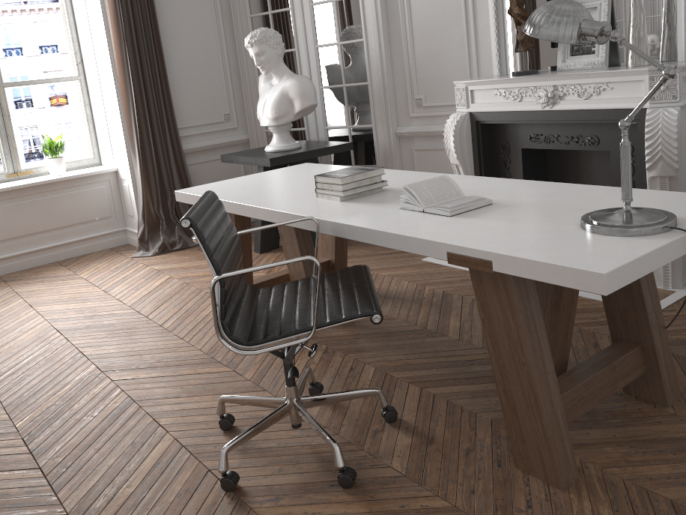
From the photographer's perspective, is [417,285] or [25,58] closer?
[417,285]

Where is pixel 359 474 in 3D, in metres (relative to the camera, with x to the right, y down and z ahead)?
(0.05, 0.71, 2.26)

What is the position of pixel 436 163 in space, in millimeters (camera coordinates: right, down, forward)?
(714, -716, 4984)

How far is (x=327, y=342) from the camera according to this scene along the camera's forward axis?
332 centimetres

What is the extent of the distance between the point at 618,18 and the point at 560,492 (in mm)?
2773

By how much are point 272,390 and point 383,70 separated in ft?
9.59

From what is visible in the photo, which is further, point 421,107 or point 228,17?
point 228,17

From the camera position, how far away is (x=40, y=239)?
5475 millimetres

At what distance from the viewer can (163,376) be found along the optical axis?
10.4 ft

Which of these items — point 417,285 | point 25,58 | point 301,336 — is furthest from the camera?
point 25,58

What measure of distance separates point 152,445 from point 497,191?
167cm

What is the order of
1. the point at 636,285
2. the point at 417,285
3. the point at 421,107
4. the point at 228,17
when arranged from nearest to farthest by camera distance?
the point at 636,285 < the point at 417,285 < the point at 421,107 < the point at 228,17

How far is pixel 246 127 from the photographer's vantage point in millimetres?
6059

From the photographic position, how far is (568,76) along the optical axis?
357 cm

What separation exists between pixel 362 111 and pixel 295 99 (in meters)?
0.66

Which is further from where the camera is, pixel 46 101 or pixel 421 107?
pixel 46 101

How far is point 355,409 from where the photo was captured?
8.72ft

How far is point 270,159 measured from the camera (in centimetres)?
461

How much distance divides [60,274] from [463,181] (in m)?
3.52

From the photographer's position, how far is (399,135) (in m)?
5.08

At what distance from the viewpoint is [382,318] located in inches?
82.7

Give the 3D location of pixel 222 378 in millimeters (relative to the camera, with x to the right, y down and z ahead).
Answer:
(-548, 546, 3060)

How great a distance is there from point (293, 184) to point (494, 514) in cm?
196
